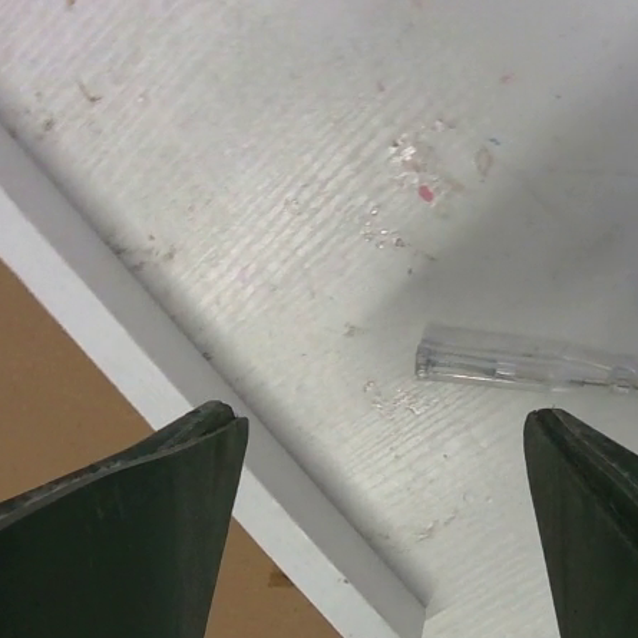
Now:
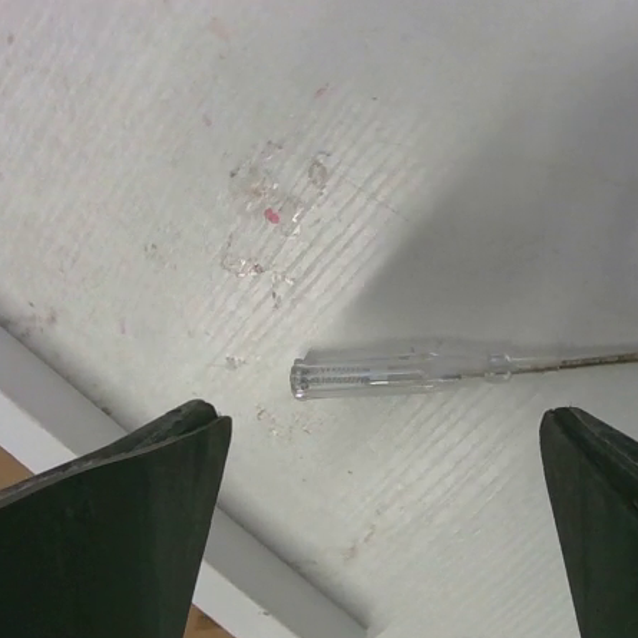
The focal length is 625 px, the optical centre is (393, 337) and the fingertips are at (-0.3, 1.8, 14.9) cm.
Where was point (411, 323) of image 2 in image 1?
[542, 323]
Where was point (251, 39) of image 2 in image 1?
[446, 13]
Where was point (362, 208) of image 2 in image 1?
[520, 202]
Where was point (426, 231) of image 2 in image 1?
[581, 236]
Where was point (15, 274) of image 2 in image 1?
[140, 204]
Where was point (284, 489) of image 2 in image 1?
[374, 462]
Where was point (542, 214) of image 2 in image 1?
out of view
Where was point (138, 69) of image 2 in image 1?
[320, 20]
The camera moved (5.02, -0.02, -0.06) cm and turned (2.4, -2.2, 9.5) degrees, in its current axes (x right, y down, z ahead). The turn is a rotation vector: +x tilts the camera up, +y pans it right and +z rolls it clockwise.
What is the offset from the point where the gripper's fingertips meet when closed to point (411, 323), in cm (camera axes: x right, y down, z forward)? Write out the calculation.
Same point in image 1: (542, 323)
Lens distortion: small
Corrected for the turn = (542, 323) rotated by (-2.4, 2.2, -9.5) degrees = (565, 322)
Parallax in x = 565 - 411 = 154 px
Pixels from centre = 565 - 393 = 172 px
Depth = (focal length * move right - pixels from centre * move ahead) / parallax = (625 * 5.02 - 172 * (-0.06)) / 154 = (3137.5 - (-10.32)) / 154 = 3147.82 / 154 = 20.4 cm
Right of the camera = (x - centre x) * depth / focal length = (411 - 393) * 20.4 / 625 = 0.6 cm
Down from the camera = (y - centre y) * depth / focal length = (323 - 337) * 20.4 / 625 = -0.5 cm
From the fingertips = (right, down, depth) - fingertips = (0.6, -0.5, 20.4) - (-0.3, 1.8, 14.9) = (0.9, -2.3, 5.5) cm
Between the fingers? no
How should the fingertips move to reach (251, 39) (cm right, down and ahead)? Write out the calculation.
Same point in image 1: (446, 13)
Lens distortion: small
Corrected for the turn = (446, 13) rotated by (-2.4, 2.2, -9.5) degrees = (418, 39)
Parallax in x = 418 - 251 = 167 px
Pixels from centre = 418 - 393 = 25 px
Depth = (focal length * move right - pixels from centre * move ahead) / parallax = (625 * 5.02 - 25 * (-0.06)) / 167 = (3137.5 - (-1.5)) / 167 = 3139 / 167 = 18.8 cm
Right of the camera = (x - centre x) * depth / focal length = (251 - 393) * 18.8 / 625 = -4.3 cm
Down from the camera = (y - centre y) * depth / focal length = (39 - 337) * 18.8 / 625 = -9.0 cm
From the fingertips = (right, down, depth) - fingertips = (-4.3, -9.0, 18.8) - (-0.3, 1.8, 14.9) = (-4.0, -10.8, 3.9) cm
Between the fingers? no
